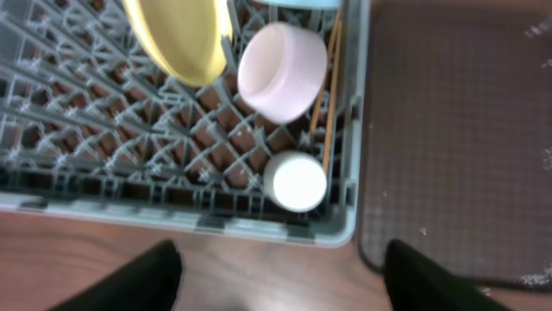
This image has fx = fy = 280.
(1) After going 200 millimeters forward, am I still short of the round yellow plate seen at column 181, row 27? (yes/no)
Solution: yes
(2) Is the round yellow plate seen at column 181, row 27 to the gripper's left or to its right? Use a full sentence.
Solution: To grasp the round yellow plate seen at column 181, row 27, the jaws have to slide left.
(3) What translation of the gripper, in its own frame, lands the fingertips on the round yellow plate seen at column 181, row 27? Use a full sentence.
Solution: The TCP reaches the round yellow plate seen at column 181, row 27 after a tool-frame translation of 111 millimeters to the left, 64 millimeters up and 279 millimeters forward.
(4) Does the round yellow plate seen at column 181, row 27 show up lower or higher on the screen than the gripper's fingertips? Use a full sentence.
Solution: In the picture, the round yellow plate seen at column 181, row 27 appears higher than the gripper's fingertips.
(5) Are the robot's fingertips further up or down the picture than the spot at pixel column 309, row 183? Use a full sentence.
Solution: The robot's fingertips are further down in the picture.
